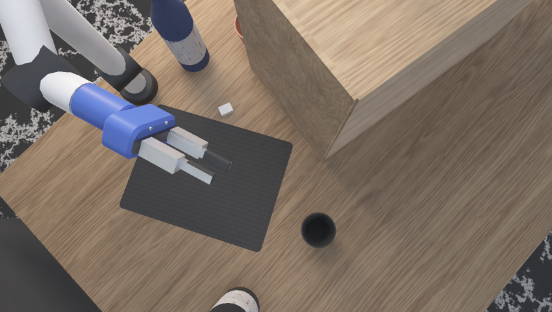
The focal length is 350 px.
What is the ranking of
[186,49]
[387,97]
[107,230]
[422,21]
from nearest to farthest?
[422,21] < [387,97] < [186,49] < [107,230]

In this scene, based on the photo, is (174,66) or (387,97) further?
(174,66)

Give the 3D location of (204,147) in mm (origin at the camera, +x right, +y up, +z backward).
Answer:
(-98, 11, -484)

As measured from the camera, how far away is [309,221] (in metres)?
0.792

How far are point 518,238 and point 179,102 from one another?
83.0 cm

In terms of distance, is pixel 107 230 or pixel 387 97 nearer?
pixel 387 97

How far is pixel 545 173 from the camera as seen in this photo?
0.796 m

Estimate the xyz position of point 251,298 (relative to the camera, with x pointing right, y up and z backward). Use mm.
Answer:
(-50, -291, -723)

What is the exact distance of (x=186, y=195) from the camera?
816 mm

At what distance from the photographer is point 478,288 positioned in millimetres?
758

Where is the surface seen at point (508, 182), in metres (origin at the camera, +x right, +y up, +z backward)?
(0.524, -0.061, -0.795)

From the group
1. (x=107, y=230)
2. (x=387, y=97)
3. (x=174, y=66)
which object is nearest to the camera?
(x=387, y=97)

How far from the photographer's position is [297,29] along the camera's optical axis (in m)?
0.426

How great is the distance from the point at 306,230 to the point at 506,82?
591 millimetres

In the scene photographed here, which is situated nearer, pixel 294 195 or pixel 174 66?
pixel 294 195

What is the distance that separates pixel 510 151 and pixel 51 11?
36.71 inches

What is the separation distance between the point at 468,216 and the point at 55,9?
87.1 centimetres

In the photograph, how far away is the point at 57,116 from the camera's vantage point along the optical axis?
1.764 m

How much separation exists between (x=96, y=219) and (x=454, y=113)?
87.1 cm

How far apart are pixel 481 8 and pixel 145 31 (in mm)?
1748

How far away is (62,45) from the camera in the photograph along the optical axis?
1834 mm

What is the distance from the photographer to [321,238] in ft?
2.540

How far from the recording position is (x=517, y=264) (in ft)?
2.506
